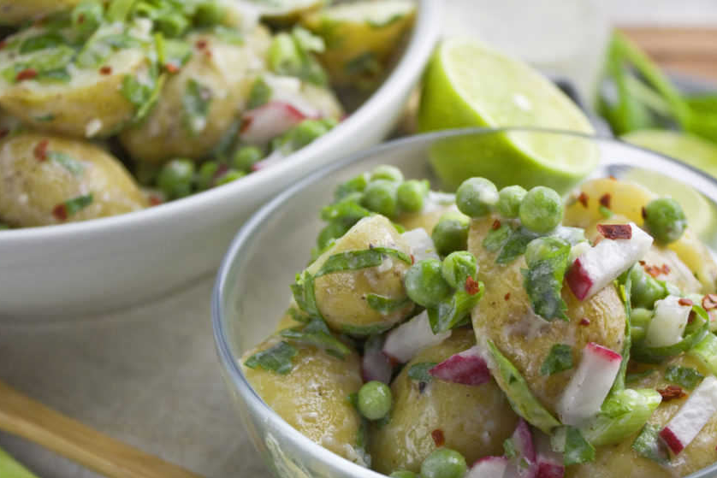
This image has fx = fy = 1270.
between the potato salad @ (518, 340) and the lime half @ (501, 104) which is further from camera
lime half
How far is the boiled potato with skin @ (531, 329) from me, looking through this camera? Give it in mm. A rough figure will do.
263
Could you check if the sliced radish @ (606, 262) is closer to the camera than 100 mm?
No.
If I'm looking through this camera, how far away is the point at (46, 335)? Give it in mm. A rough figure will do.
383
I'd like to know the distance between the sliced radish @ (606, 262) and the potato salad @ (518, 340). Give it in mm. A rough figure will do.
25
How far back from the lens is the point at (137, 355)? Give it in mm. A rough figure will do.
374
What is the distance between the camera and the point at (714, 129)? Give it in mm. A rough figure will do.
471
What is the Euclidean distance between the lime half @ (501, 104) and the boiled potato with skin @ (531, 329)? Give it in mm. A rough figure will do.
154
